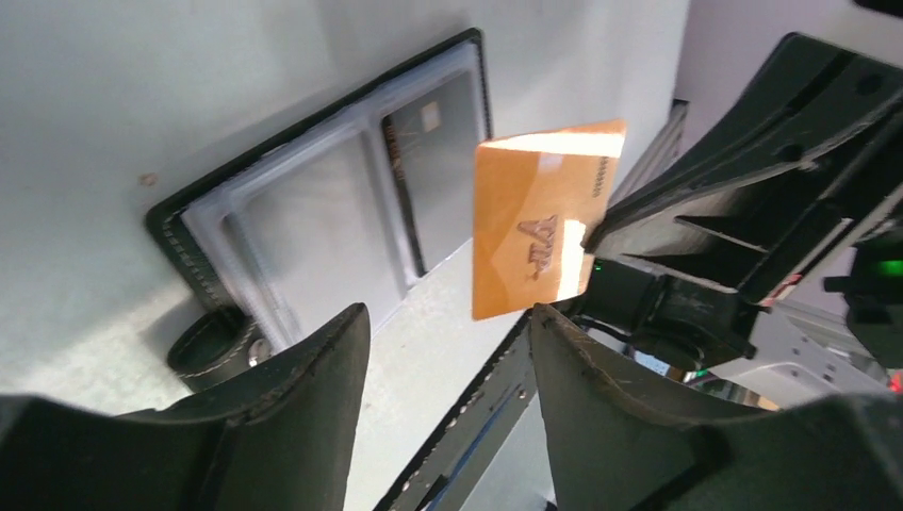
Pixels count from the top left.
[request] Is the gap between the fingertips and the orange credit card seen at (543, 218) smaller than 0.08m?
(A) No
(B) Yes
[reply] (B) Yes
